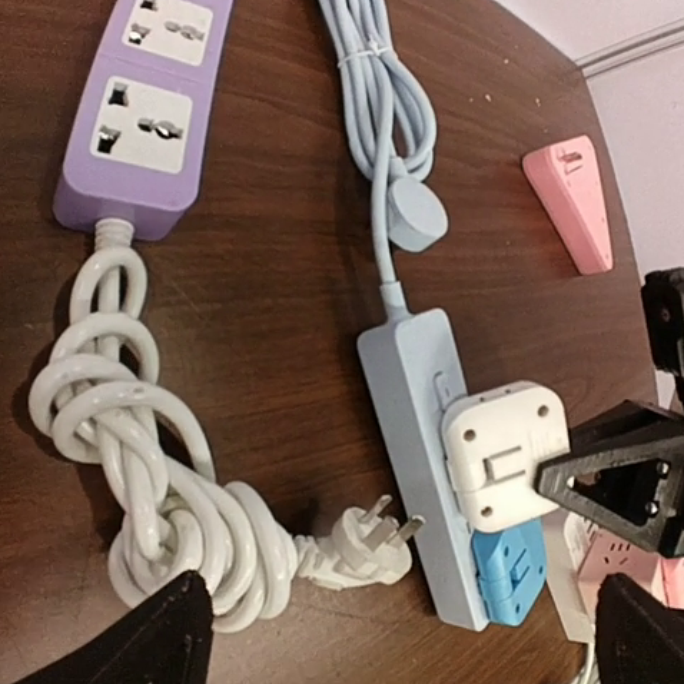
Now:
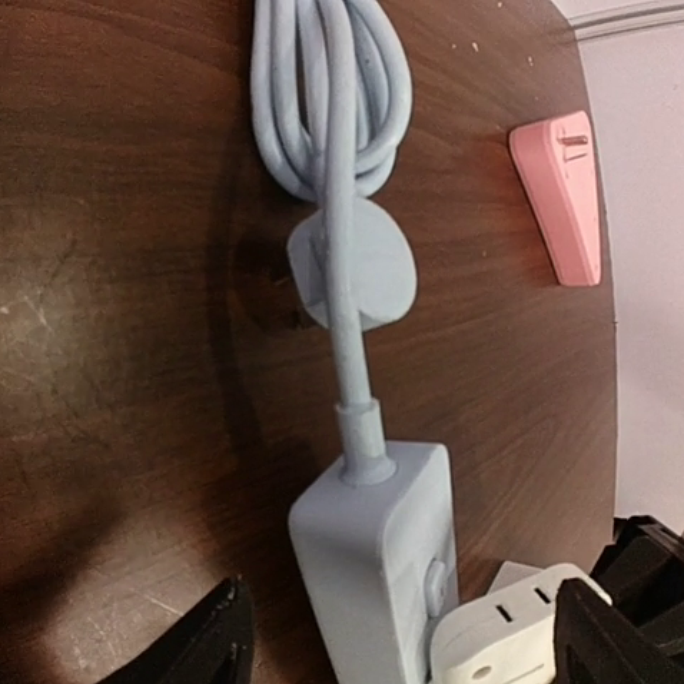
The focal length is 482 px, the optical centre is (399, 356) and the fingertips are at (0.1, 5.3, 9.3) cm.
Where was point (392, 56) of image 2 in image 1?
[422, 101]
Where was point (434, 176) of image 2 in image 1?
[465, 189]
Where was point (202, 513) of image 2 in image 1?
[328, 368]
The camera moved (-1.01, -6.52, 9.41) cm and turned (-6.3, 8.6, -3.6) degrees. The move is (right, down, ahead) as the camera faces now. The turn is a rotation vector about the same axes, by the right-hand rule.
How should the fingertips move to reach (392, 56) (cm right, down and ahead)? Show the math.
Same point in image 1: (422, 101)
Lens distortion: too large to triangulate
Depth ≈ 13.1 cm
Right of the camera ≈ -0.2 cm
Down from the camera ≈ -9.4 cm
Offset = (right, down, depth) - fingertips = (-0.2, -9.4, 13.1) - (0.1, 5.3, 9.3) = (-0.3, -14.7, 3.8) cm
Would closing now pinch that exact spot? no
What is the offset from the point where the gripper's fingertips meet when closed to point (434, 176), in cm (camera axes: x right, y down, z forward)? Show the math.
Same point in image 1: (465, 189)
Lens distortion: too large to triangulate
Depth ≈ 21.4 cm
Right of the camera ≈ 1.6 cm
Down from the camera ≈ -8.4 cm
Offset = (right, down, depth) - fingertips = (1.6, -8.4, 21.4) - (0.1, 5.3, 9.3) = (1.5, -13.7, 12.1) cm
Would closing now pinch that exact spot? no
